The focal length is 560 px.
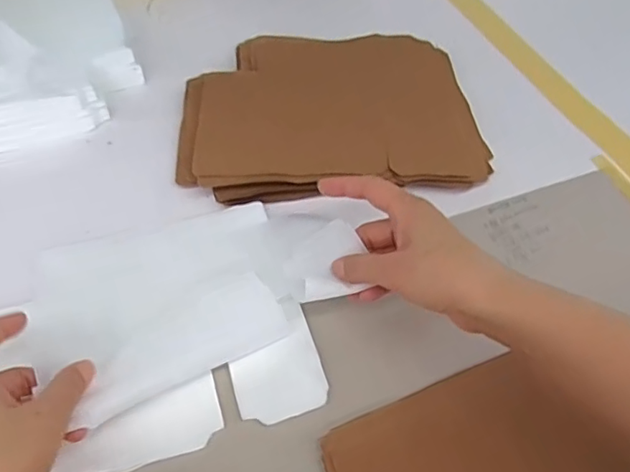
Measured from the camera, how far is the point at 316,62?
592mm

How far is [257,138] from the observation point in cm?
50.5

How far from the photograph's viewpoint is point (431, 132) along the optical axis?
0.526m

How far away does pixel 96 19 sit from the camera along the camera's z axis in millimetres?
580

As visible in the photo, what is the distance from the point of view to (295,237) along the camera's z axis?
431mm

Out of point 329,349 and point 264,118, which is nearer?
point 329,349

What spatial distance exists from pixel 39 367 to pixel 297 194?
23.4 cm

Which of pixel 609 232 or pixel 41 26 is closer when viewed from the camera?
pixel 609 232

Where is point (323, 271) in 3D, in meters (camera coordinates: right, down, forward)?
(0.006, 0.025, 0.403)

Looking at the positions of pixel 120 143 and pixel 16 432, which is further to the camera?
pixel 120 143

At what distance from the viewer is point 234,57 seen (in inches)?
24.17

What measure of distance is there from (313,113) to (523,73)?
253 mm

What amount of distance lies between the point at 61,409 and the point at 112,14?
17.45 inches

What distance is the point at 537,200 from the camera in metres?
0.493

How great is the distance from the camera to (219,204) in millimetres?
481

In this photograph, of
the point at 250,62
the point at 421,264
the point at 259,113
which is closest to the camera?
the point at 421,264

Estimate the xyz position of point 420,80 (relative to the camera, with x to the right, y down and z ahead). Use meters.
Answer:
(0.107, -0.158, 0.570)

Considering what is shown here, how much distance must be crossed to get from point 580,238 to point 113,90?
453mm

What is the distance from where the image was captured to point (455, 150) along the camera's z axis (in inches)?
20.22

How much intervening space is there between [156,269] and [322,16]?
17.01 inches

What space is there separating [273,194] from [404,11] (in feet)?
1.207

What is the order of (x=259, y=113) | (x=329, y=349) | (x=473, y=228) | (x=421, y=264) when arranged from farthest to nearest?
(x=259, y=113) > (x=473, y=228) > (x=329, y=349) > (x=421, y=264)

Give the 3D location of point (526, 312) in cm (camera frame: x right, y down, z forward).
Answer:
(11.5, 4.1, 30.5)
